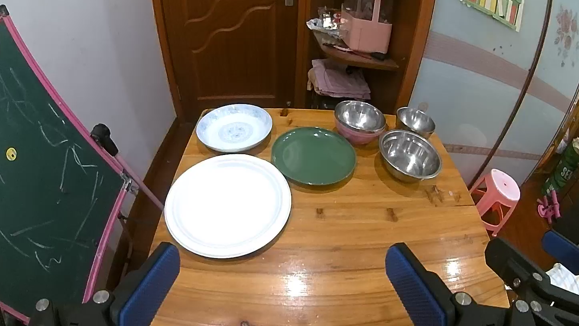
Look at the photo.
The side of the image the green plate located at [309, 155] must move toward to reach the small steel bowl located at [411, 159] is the right.
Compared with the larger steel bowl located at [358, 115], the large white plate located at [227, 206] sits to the left in the photo.
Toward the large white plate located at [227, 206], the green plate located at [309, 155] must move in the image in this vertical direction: down.
